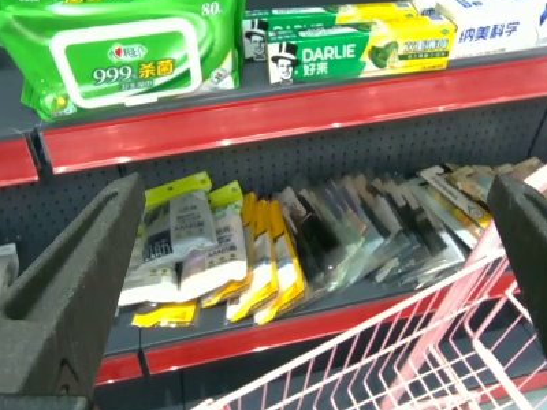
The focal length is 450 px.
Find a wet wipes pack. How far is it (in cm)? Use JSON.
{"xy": [127, 41], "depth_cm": 35.7}
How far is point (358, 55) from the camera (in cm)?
42.6
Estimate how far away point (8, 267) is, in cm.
76.4
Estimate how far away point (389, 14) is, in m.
0.45
